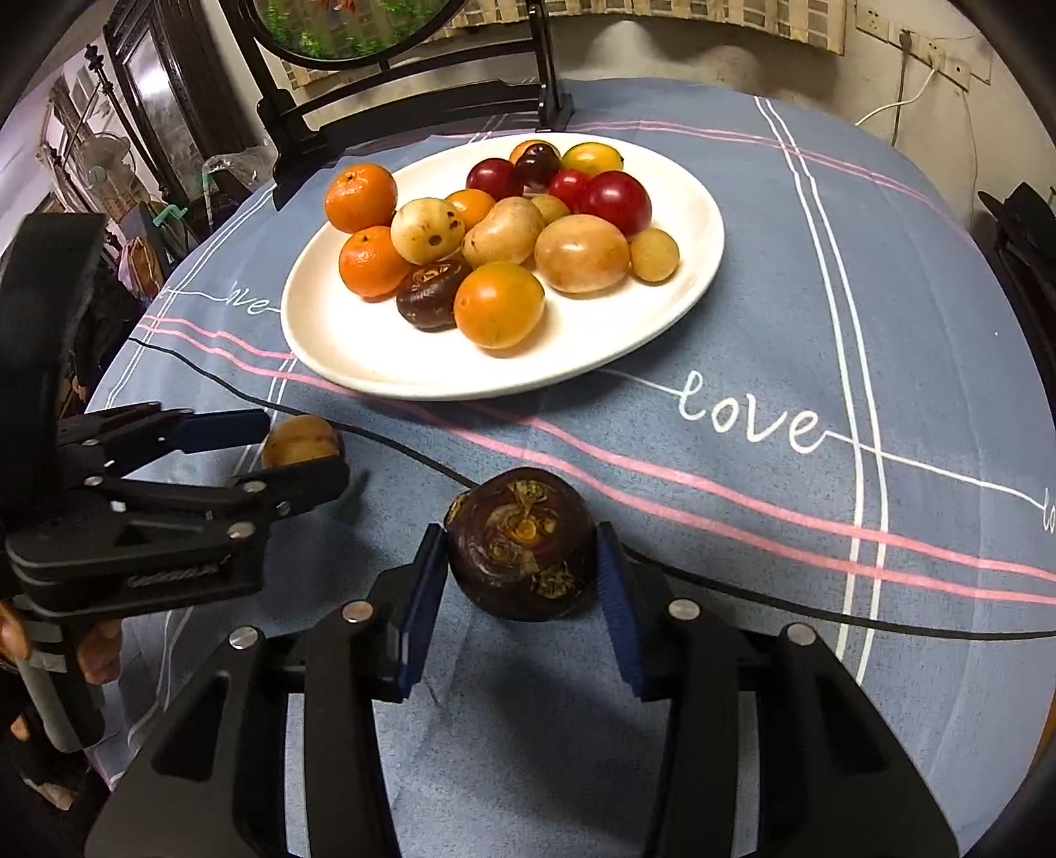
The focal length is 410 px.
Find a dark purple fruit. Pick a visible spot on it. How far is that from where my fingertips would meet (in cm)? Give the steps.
Where the fingertips would meet: at (526, 542), depth ≈ 12.9 cm
Dark purple fruit: at (522, 531), depth ≈ 10.8 cm
Forward = object depth − fingertip depth = 10.8 − 12.9 = -2.1 cm
Right of the fingertips ≈ -0.1 cm
Down from the fingertips ≈ -0.9 cm
Distance = √(forward² + right² + down²) = √((-2.1)² + (-0.1)² + (-0.9)²) = 2.3 cm
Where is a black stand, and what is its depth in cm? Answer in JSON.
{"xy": [305, 150], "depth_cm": 37.8}
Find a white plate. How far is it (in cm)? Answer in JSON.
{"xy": [357, 344], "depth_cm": 20.1}
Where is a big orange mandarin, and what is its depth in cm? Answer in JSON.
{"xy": [361, 198], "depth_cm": 19.1}
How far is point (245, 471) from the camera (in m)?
0.192
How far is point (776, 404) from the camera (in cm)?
14.7
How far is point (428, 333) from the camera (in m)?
0.197
